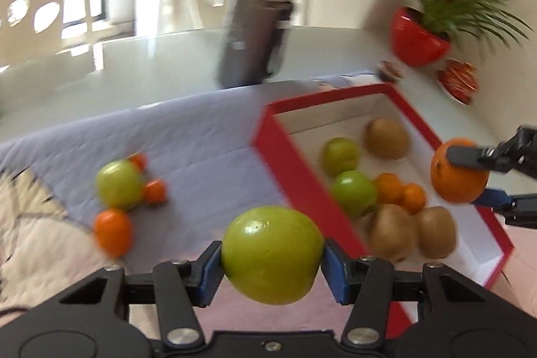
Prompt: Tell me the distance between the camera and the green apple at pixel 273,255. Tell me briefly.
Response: About 12.2 cm.

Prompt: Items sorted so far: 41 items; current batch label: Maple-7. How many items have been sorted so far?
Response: 41 items

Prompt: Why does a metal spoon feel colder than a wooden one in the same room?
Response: Metal conducts heat away from your hand faster than wood does.

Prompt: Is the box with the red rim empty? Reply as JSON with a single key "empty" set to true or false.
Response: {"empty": false}

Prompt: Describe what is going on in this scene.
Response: A gripper holds a round green fruit in the foreground, while another gripper at the right holds an orange one over a red-rimmed box. The box already has green, orange and brown fruit-like items in it, and a few more green and orange-red items lie on the cloth at the left. Behind them are a dark upright object and a plant in a red pot.

